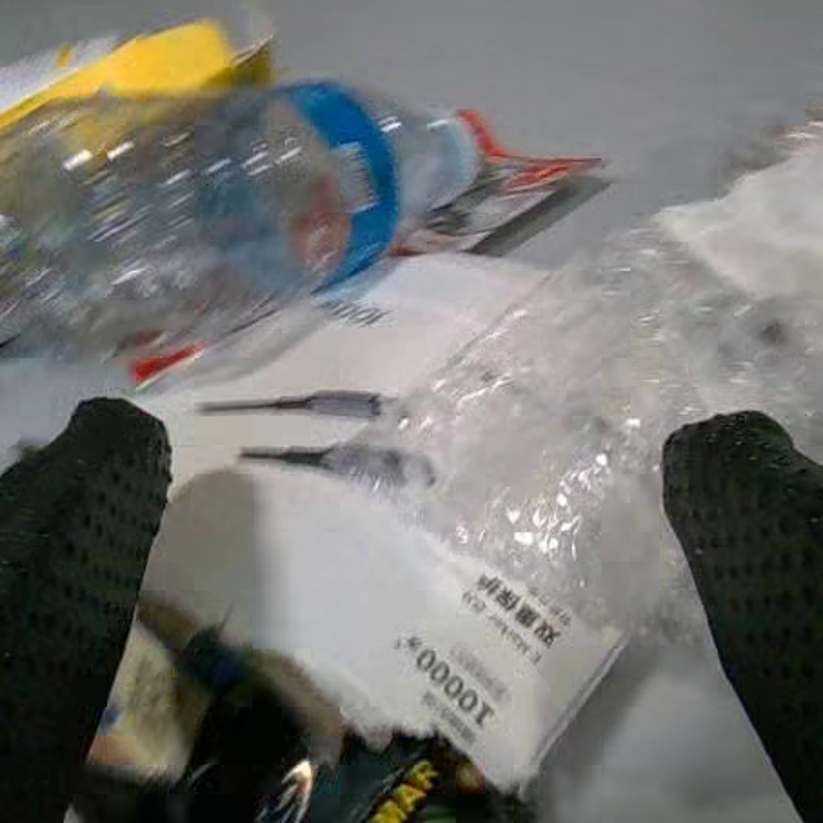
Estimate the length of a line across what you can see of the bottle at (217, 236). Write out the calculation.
Physical span ≈ 5.7 cm
Endpoints: (209, 94), (223, 333)
Apparent span = √((223 − 209)² + (333 − 94)²) = 239 px
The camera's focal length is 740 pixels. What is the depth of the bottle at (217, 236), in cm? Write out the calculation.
Distance = focal length × physical span ÷ apparent span = 740 × 5.7 ÷ 239 = 17.6 cm
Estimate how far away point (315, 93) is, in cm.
18.5
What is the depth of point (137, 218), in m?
0.162
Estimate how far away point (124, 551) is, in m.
0.083
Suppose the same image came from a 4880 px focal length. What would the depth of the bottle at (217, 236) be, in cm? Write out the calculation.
Distance = focal length × physical span ÷ apparent span = 4880 × 5.7 ÷ 239 = 116.4 cm
